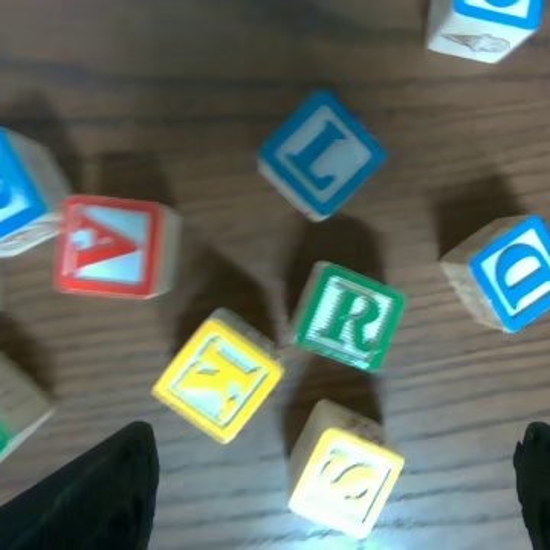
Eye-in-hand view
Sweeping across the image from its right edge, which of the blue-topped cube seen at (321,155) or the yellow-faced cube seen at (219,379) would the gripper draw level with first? The blue-topped cube.
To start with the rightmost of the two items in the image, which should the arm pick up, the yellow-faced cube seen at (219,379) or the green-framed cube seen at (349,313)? The green-framed cube.
